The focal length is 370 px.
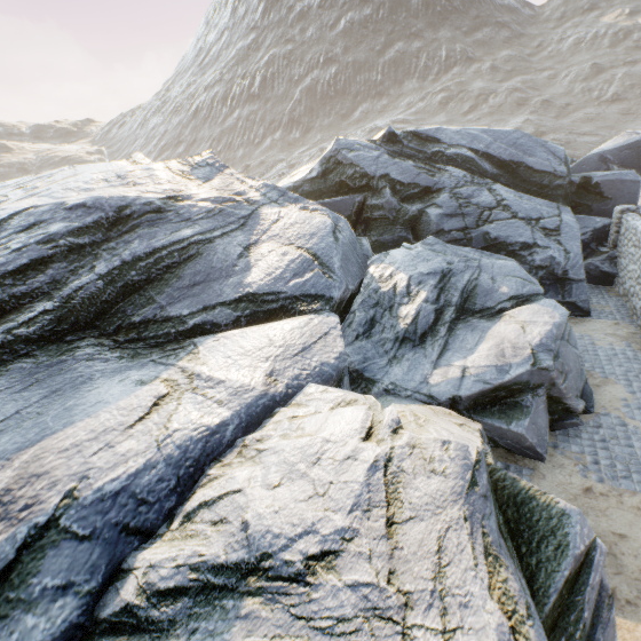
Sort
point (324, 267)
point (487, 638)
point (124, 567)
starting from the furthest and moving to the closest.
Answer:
point (324, 267), point (124, 567), point (487, 638)

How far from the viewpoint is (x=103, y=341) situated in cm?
833

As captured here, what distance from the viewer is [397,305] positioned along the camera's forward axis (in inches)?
414

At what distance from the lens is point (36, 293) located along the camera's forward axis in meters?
8.54

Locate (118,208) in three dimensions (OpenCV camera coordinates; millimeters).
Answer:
(-5661, -3156, 10279)

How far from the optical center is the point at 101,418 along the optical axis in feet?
20.4

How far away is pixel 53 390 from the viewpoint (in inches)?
278

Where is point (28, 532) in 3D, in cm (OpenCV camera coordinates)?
(-356, 258, 468)

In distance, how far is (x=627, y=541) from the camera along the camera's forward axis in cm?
643

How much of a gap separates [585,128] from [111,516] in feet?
193

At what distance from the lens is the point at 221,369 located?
7.11m

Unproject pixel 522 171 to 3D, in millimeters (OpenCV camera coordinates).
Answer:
(9637, -7145, 16927)

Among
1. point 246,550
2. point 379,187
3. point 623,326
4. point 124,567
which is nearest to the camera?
point 246,550

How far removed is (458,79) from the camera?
65.5m

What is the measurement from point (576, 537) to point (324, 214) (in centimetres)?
1016

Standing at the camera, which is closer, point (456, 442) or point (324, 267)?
point (456, 442)

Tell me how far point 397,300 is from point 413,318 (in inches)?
35.3

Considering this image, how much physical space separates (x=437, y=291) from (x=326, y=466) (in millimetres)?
7208

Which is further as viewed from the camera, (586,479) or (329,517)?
(586,479)

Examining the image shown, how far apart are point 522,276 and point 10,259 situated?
13.4 m

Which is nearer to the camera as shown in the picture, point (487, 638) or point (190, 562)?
point (487, 638)

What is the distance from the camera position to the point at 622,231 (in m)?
14.8

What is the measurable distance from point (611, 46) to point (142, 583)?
89932 mm
